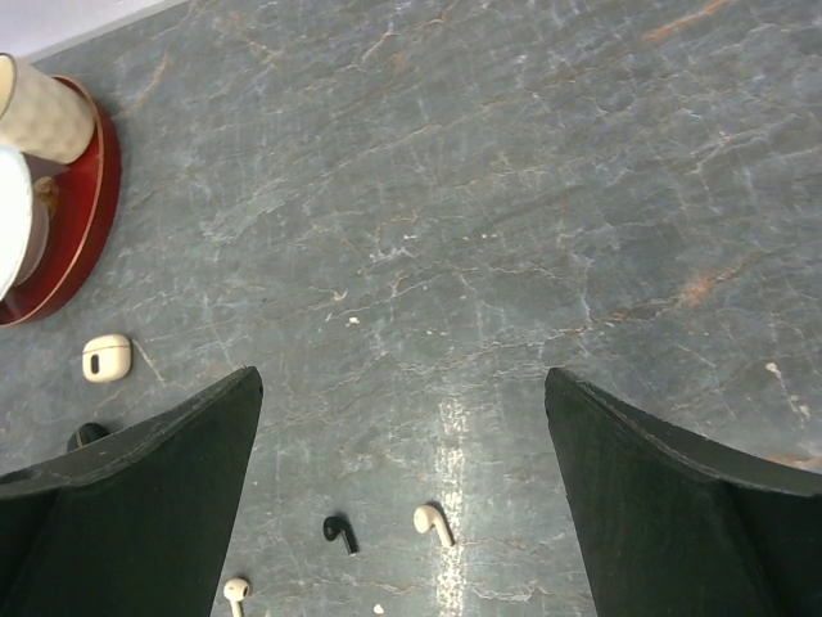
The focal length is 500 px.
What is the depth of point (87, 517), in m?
0.069
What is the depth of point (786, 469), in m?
0.077
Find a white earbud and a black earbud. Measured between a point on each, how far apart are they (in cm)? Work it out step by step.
White earbud: pixel (427, 514), depth ≈ 32.8 cm
Black earbud: pixel (335, 526), depth ≈ 35.7 cm
Difference in the image plane ≈ 6.7 cm
Depth difference = 35.7 − 32.8 = 2.9 cm
Total distance = √(difference in the image plane² + depth difference²) = √(6.7² + 2.9²) = 7.3 cm
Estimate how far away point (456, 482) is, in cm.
33.2
